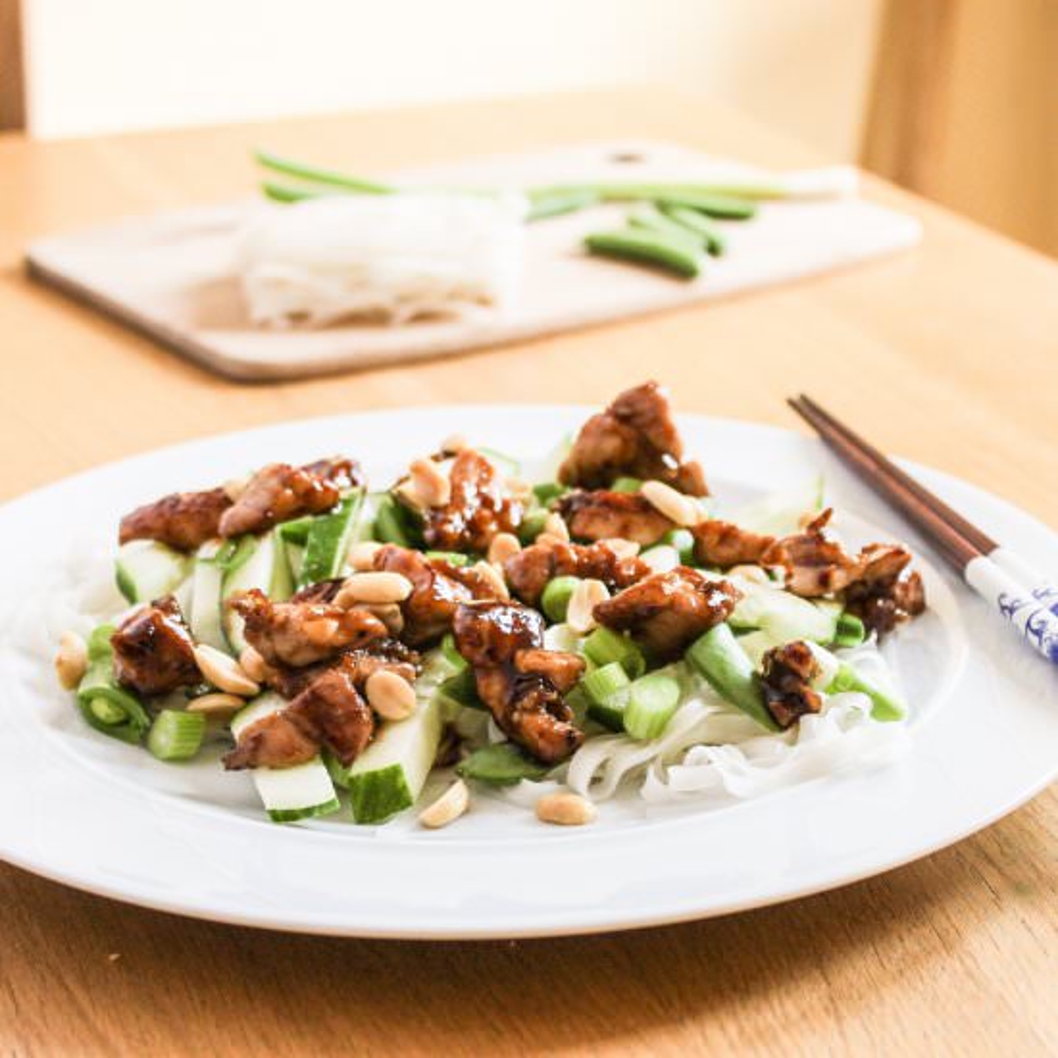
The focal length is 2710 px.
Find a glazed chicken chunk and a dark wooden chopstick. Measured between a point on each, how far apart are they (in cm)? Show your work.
Glazed chicken chunk: pixel (302, 628), depth ≈ 66.9 cm
Dark wooden chopstick: pixel (905, 479), depth ≈ 79.7 cm
Gap across the image ≈ 17.1 cm
Depth gap = 79.7 - 66.9 = 12.8 cm
Total distance = √(gap across the image² + depth gap²) = √(17.1² + 12.8²) = 21.4 cm
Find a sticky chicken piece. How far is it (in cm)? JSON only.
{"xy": [520, 676], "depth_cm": 65.4}
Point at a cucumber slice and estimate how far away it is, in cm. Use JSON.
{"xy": [397, 756], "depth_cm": 64.5}
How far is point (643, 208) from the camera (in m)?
1.174
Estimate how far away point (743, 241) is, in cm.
114.1
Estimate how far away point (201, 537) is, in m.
0.750
